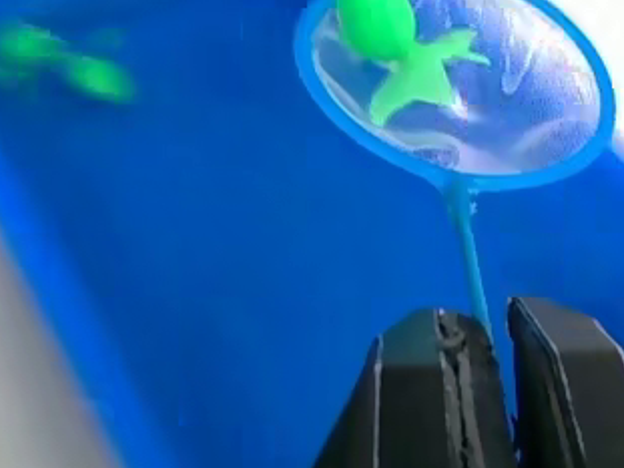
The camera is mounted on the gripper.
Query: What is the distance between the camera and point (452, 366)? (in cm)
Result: 7.2
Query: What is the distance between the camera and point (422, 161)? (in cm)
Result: 17.0
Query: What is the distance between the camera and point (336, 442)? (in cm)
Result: 6.7
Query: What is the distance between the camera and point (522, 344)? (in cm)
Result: 7.7
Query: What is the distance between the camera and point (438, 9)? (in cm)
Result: 18.7
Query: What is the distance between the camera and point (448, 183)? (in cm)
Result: 17.1
